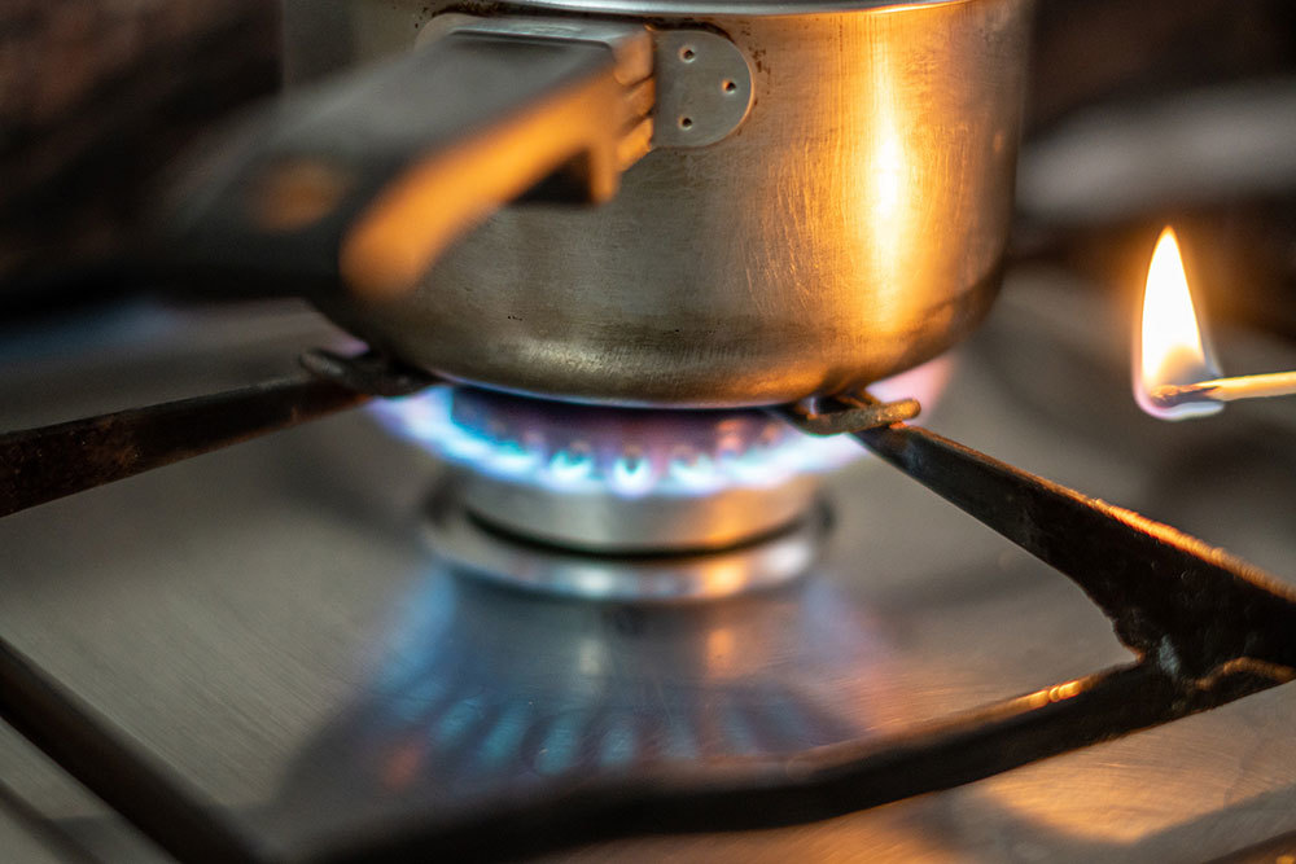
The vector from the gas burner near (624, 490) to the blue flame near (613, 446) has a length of 0.8 centimeters.
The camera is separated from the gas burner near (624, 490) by 37.1 centimeters.
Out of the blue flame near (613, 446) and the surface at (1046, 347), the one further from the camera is the surface at (1046, 347).
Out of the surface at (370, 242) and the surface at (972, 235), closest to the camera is the surface at (370, 242).
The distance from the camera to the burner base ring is 38.1 centimeters.
